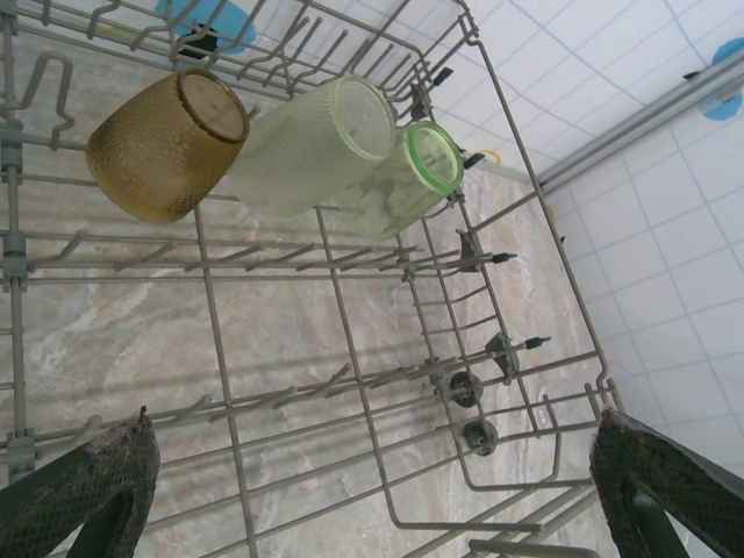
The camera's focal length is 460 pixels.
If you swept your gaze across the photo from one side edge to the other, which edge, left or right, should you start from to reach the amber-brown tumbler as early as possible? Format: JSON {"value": "left"}
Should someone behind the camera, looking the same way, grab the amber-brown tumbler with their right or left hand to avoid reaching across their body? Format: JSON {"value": "left"}
